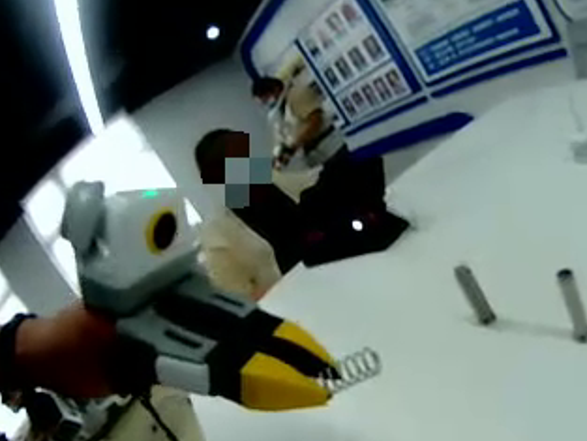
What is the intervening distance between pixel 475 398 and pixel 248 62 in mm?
4943

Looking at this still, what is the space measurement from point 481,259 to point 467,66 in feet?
7.98

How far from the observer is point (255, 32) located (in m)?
4.12

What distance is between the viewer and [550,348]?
0.22 metres

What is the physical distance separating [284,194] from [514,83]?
6.022ft

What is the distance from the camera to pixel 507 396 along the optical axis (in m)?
0.21

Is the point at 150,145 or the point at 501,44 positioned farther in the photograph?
the point at 150,145

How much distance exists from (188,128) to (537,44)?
3715mm

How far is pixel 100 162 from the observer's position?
4124 mm

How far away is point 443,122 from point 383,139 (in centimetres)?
78.4

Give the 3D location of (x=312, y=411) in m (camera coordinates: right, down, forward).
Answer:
(0.011, 0.182, 0.350)

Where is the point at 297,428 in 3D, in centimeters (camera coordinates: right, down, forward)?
(-0.6, 19.6, 34.2)

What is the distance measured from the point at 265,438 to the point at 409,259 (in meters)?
0.29

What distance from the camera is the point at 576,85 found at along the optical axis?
811 millimetres

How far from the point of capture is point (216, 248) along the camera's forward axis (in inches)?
45.36

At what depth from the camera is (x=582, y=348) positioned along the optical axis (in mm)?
200

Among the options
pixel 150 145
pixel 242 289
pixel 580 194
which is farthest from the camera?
pixel 150 145

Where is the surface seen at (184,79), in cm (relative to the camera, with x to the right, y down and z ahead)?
(-142.8, -174.0, 454.7)

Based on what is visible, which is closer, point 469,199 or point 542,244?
point 542,244

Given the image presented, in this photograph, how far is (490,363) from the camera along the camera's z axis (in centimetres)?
25.1

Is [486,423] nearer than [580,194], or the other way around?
[486,423]

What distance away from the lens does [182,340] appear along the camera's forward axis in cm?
21.2

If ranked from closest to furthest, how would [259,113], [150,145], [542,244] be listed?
[542,244], [150,145], [259,113]
